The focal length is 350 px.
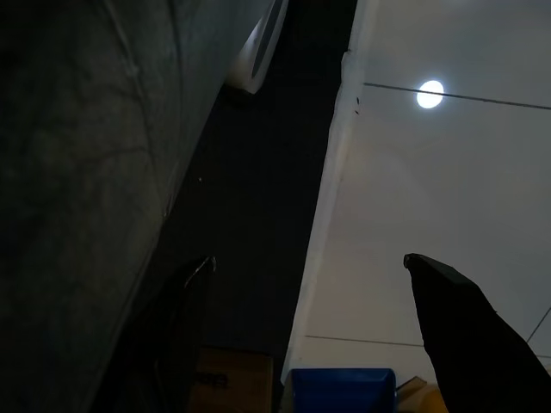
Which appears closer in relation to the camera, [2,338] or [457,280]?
[2,338]

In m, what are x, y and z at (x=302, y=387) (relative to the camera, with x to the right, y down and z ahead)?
(0.063, 0.447, 0.838)

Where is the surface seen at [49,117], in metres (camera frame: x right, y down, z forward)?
(-0.041, -0.016, 0.063)

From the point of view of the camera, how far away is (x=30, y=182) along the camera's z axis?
2.45 inches

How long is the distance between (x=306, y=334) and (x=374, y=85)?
53.5cm

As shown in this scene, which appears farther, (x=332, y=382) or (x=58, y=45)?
(x=332, y=382)

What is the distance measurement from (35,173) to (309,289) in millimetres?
682

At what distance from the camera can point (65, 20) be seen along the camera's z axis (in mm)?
65

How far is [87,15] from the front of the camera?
0.067 metres

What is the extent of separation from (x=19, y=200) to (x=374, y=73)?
53.2cm

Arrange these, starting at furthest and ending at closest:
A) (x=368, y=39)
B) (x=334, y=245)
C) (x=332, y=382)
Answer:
(x=332, y=382) → (x=334, y=245) → (x=368, y=39)

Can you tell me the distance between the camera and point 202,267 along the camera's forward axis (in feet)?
0.319

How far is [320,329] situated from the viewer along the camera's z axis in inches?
30.14

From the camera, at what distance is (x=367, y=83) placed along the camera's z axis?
0.526m

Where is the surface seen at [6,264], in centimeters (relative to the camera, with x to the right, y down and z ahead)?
(-4.7, 1.1, 6.0)

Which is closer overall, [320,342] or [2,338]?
[2,338]

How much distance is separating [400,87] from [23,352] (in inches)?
21.97

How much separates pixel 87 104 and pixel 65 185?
0.017 metres

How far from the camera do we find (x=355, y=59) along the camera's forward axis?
0.510 metres

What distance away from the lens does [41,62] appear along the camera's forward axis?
0.063 metres

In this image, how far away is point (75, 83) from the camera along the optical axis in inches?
2.61

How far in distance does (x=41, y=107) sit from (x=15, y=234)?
0.076ft

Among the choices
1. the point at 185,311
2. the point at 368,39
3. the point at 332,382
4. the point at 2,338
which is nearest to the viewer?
the point at 2,338
